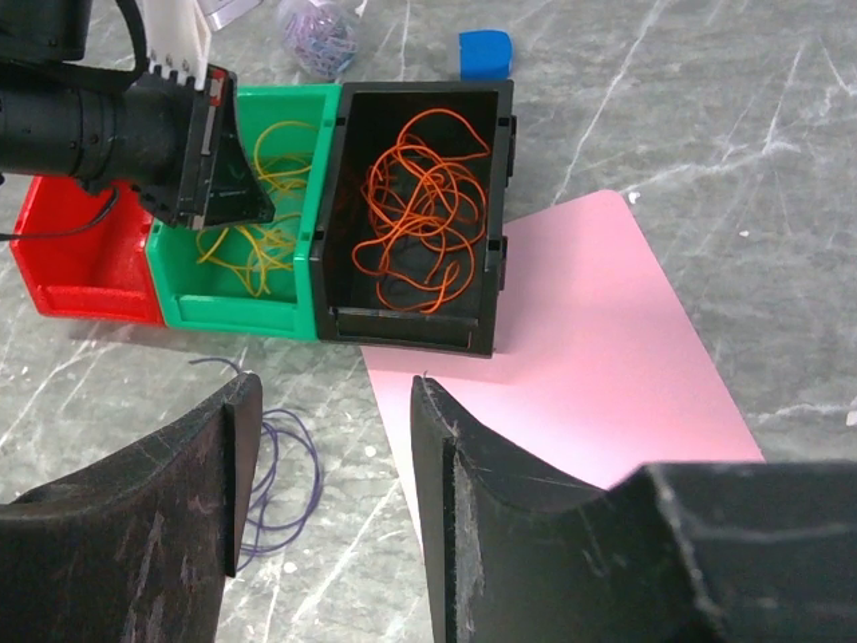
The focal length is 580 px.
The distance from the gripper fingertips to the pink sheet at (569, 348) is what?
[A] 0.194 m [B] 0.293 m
B
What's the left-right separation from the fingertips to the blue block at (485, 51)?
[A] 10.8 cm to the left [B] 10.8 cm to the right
B
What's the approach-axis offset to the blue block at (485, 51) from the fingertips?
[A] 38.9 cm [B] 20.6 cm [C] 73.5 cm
A
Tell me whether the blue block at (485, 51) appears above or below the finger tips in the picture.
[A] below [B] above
B
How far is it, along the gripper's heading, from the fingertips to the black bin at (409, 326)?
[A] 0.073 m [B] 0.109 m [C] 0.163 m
C
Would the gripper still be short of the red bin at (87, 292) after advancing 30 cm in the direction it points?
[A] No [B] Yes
A
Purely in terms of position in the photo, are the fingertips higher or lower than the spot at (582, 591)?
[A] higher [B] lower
A
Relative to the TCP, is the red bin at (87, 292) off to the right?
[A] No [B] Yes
A
